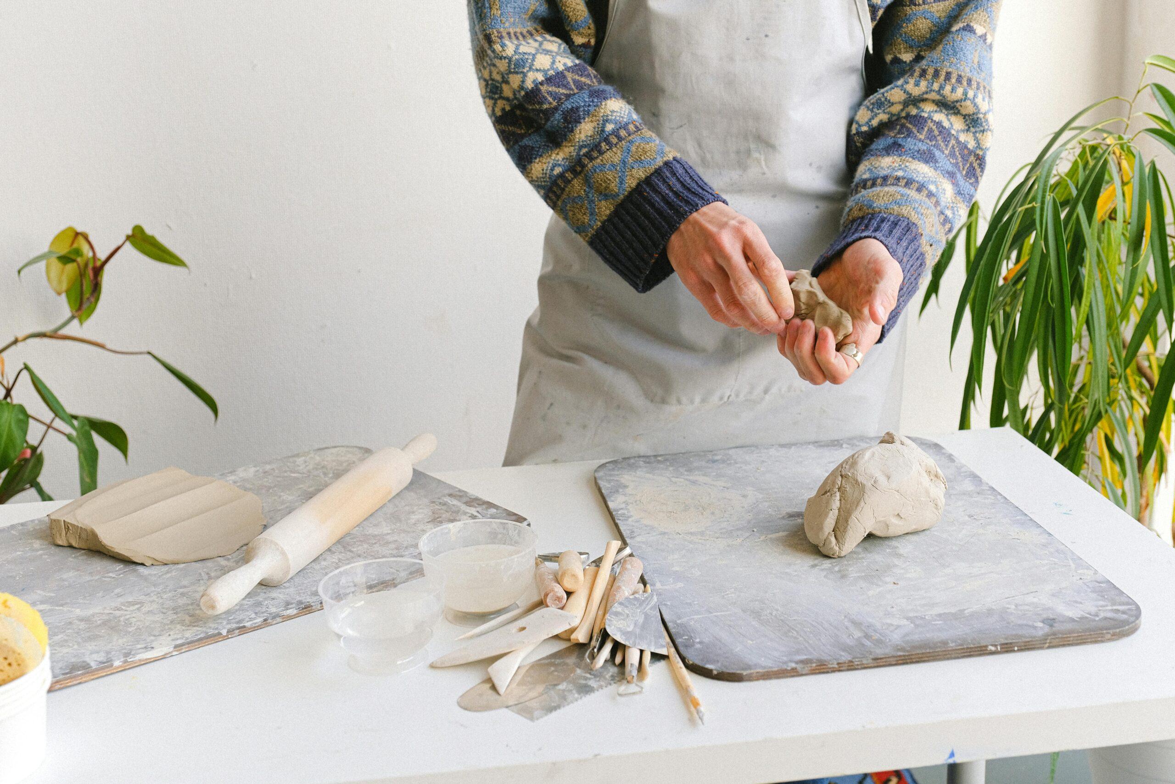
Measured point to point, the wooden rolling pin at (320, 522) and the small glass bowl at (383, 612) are 5.8 inches apart.
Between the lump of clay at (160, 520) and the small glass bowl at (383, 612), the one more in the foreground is the small glass bowl.
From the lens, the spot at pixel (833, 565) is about 41.9 inches away.
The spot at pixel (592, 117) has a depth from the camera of 49.1 inches.
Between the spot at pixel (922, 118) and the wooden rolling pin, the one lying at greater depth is the spot at pixel (922, 118).
